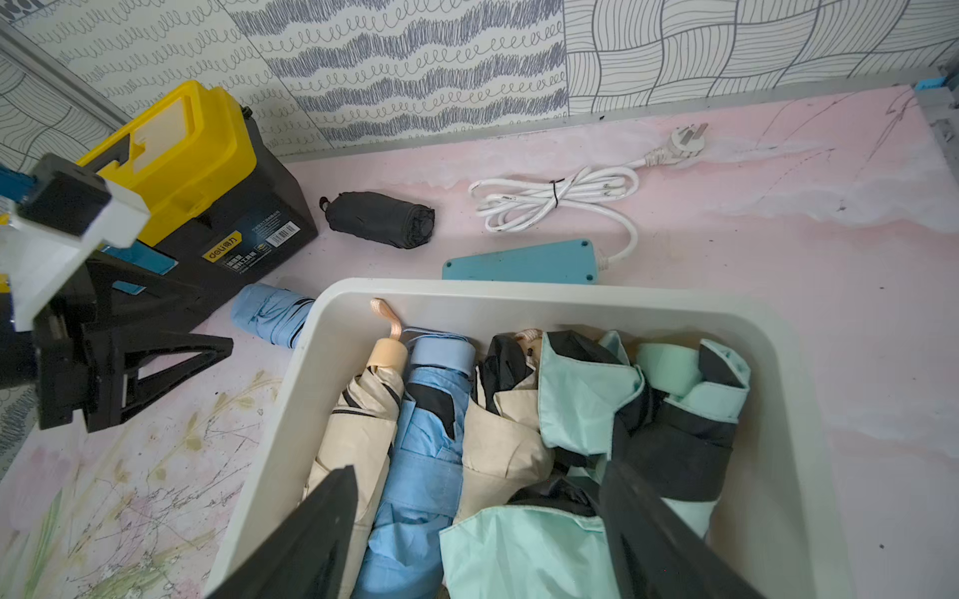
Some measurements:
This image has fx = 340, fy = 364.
[request] How far is the teal power strip @ (551, 263) from my fingertips? Answer in inches. Return JSON.
[reply] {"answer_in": 10.4}
[request] Compute the x-y correction (end-effector frame, no approach) needed to point the gripper at the white storage box @ (777, 531). Answer in inches. Return JSON. Positive means right and down.
[reply] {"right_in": 5.1, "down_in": 2.5}
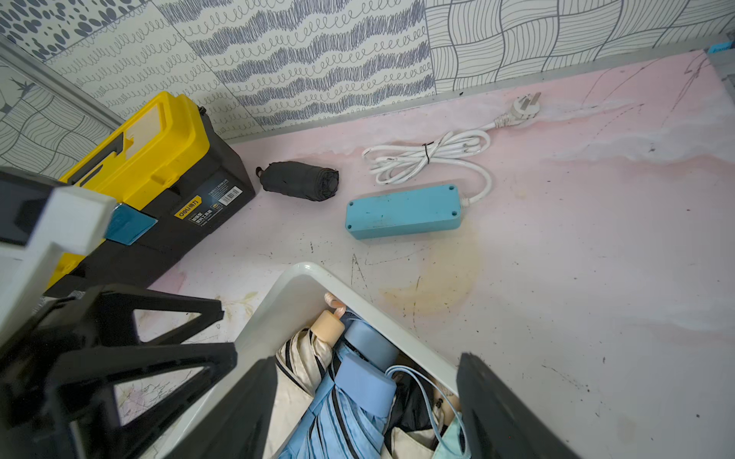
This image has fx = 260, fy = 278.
[request] How far is the teal power strip @ (427, 209) from my fingertips? Answer in inches. Return JSON.
[reply] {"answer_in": 10.5}
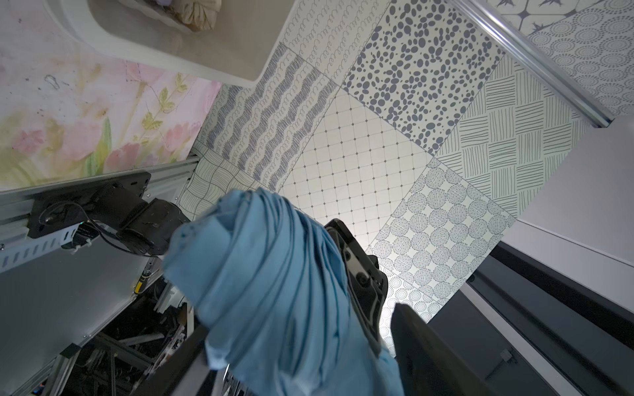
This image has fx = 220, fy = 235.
[request] How far is the white storage box @ (115, 37) from my fingertips? Answer in inches. Return JSON.
[reply] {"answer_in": 7.1}
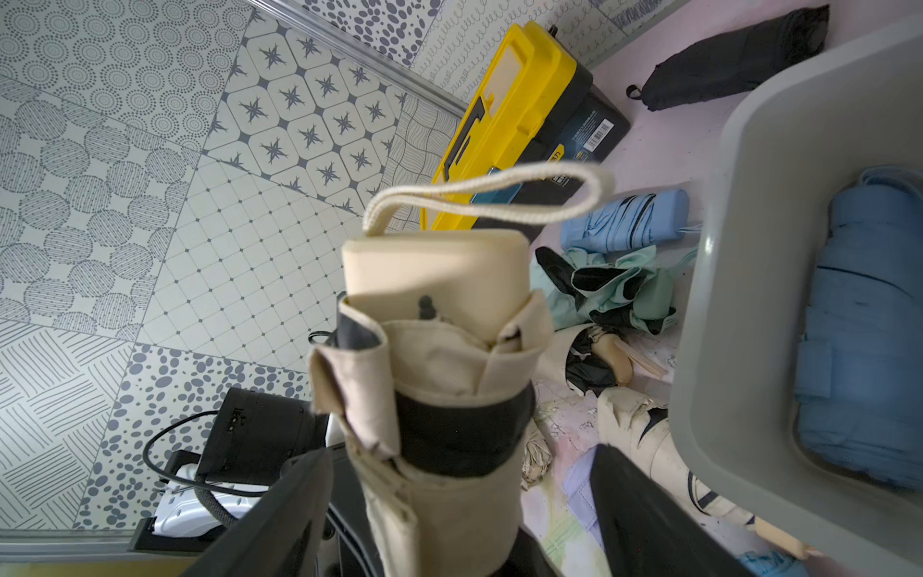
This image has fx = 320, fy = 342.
[request] How far is the storage box @ (831, 119) from my fingertips? Answer in inches. Return JSON.
[reply] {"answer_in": 11.0}
